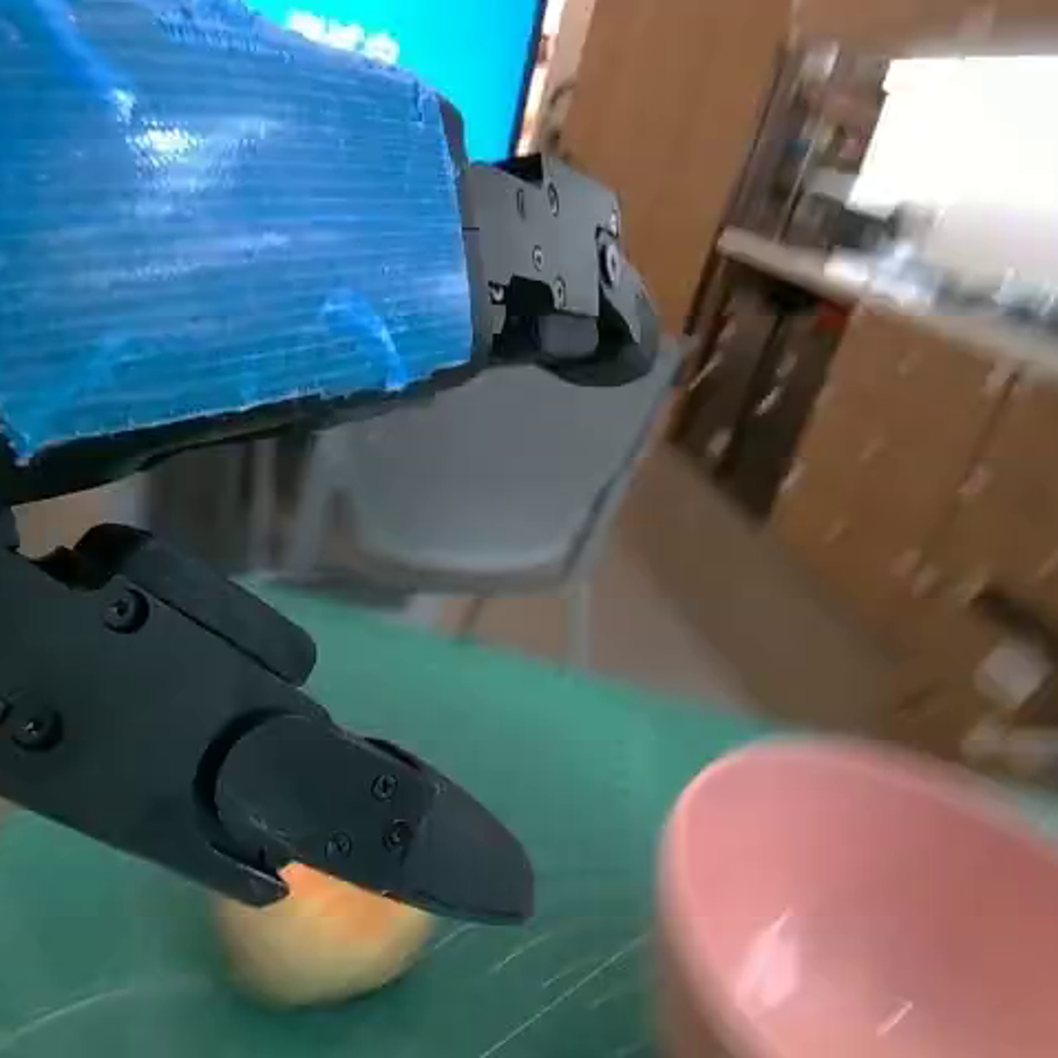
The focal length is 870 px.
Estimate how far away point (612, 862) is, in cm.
39.3
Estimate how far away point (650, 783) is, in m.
0.454
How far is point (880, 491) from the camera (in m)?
2.075
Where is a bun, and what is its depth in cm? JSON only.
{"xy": [323, 937], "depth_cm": 28.4}
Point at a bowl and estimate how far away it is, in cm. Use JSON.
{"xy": [930, 904], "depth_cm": 35.2}
